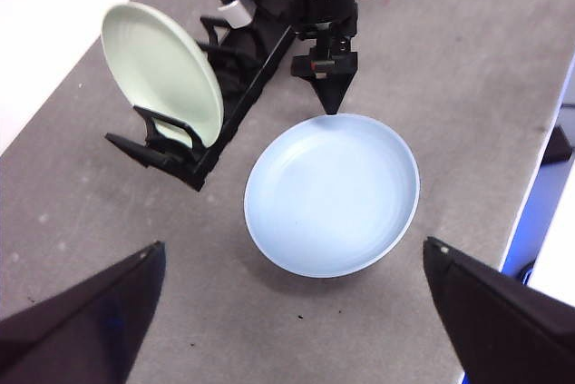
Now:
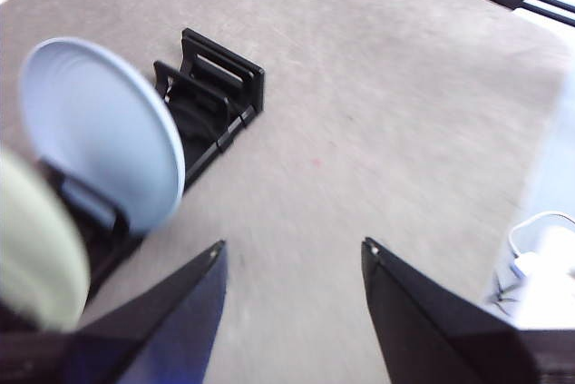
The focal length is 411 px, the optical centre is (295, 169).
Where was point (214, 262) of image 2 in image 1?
on the gripper
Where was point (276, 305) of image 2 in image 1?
[366, 102]
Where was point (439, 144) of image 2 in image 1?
out of view
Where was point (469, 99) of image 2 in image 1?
out of view
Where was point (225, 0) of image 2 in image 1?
out of view
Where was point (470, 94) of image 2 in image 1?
out of view
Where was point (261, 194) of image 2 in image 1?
hidden
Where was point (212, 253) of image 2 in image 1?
on the gripper
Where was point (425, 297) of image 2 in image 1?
on the gripper
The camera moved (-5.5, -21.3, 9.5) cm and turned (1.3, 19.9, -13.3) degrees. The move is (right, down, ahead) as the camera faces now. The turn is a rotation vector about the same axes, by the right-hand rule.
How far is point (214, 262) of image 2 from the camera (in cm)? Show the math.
Match in image 1: it moves with the camera, so can't triangulate
Depth ≈ 11.2 cm
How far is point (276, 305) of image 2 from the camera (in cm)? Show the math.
Match in image 1: (366, 102)
Lens distortion: small
With the camera's turn undone = (366, 102) rotated by (-1.3, -19.9, 13.3) degrees = (236, 113)
Parallax in y = 113 - 305 = -192 px
Pixels from centre = 113 - 169 = -56 px
Depth = (focal length · move down - pixels from centre · move ahead) / parallax = (411 · (-21.3) - (-56) · 9.5) / (-192) = (-8754.3 - (-532)) / (-192) = -8222.3 / (-192) = 42.8 cm
